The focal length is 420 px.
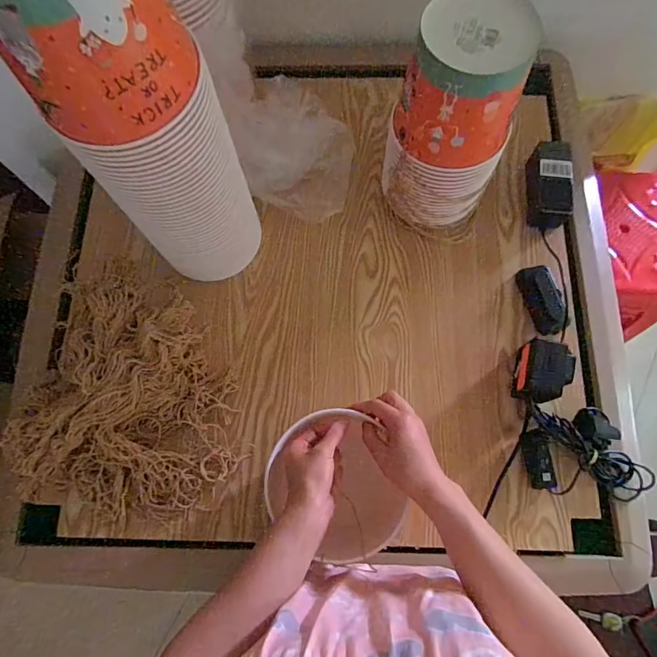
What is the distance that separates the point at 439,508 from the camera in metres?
0.416

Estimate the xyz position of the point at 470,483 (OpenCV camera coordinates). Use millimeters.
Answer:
(195, 213, 575)

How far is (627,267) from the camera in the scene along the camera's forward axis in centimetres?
84.4

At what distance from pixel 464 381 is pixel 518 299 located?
0.513 ft

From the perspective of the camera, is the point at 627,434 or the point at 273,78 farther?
the point at 273,78

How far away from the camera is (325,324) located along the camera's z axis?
2.136ft

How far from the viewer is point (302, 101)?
2.285 ft

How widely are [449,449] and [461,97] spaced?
44.2 centimetres

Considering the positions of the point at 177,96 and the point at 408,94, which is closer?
the point at 177,96

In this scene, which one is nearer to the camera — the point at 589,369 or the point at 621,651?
the point at 589,369

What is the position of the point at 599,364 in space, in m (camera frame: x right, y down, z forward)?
(0.401, 0.053, 0.624)

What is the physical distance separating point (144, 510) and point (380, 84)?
31.67 inches

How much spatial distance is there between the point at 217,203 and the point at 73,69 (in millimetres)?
250

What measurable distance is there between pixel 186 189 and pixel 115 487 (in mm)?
404

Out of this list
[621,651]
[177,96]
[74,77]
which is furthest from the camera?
[621,651]

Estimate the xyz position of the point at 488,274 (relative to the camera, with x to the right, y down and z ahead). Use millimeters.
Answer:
(252, -85, 670)

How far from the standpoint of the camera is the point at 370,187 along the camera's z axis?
716 millimetres

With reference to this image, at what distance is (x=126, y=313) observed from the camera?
2.049 feet

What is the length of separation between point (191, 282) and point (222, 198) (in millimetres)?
160

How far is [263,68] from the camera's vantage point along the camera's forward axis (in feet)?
2.190

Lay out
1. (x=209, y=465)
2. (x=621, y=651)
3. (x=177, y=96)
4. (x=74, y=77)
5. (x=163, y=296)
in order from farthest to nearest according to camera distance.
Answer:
(x=621, y=651) → (x=163, y=296) → (x=209, y=465) → (x=177, y=96) → (x=74, y=77)

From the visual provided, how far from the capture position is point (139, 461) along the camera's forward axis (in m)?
0.563

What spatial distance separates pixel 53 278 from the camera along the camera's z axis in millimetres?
673
